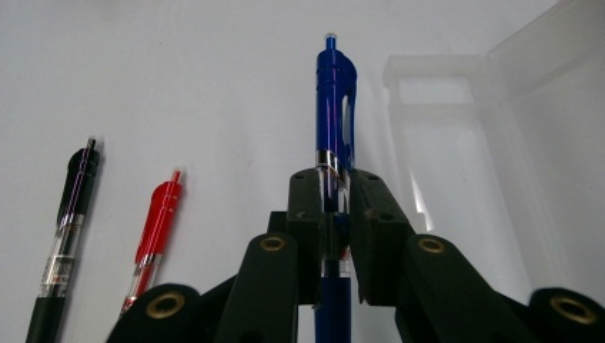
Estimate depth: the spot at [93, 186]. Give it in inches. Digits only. 7.8
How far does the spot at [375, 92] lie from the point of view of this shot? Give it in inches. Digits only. 9.2
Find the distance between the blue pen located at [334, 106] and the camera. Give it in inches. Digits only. 4.0
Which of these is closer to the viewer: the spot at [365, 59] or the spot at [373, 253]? spot at [373, 253]
